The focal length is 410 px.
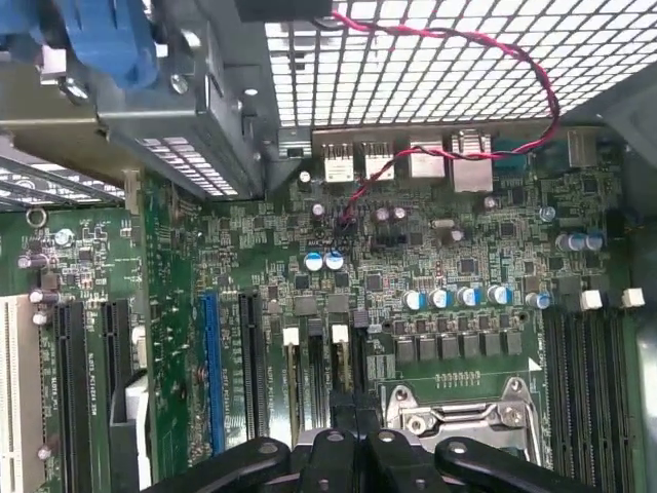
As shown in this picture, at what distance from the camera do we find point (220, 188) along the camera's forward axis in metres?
0.163

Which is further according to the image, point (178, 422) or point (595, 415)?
point (595, 415)

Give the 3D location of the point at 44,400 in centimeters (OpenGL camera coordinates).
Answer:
(-12.8, -6.7, -18.2)

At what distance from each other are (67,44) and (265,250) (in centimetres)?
12.0

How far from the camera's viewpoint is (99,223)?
0.187 meters

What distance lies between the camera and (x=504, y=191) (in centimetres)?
19.7

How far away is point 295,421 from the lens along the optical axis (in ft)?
0.603

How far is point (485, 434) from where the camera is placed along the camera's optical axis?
0.187 m

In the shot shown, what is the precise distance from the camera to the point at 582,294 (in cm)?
18.2

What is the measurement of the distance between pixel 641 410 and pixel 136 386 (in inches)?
8.98

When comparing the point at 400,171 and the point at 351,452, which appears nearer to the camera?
the point at 351,452

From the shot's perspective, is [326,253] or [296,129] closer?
[296,129]

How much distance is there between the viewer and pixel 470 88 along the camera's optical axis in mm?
128

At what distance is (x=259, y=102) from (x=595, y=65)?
0.100 m

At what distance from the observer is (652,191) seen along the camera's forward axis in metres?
0.180

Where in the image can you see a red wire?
[426, 151]

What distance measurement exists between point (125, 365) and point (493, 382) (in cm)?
17.0

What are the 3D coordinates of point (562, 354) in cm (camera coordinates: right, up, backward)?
(11.3, -4.9, -19.4)
